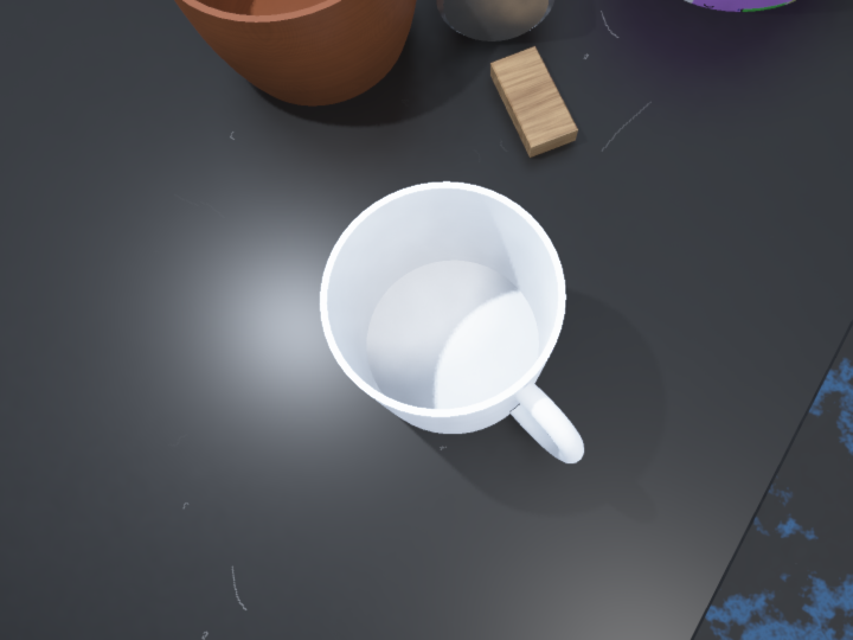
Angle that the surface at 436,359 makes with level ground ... 0 deg
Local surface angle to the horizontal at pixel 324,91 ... 75 deg
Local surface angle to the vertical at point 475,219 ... 0 deg
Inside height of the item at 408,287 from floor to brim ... 3.2 in
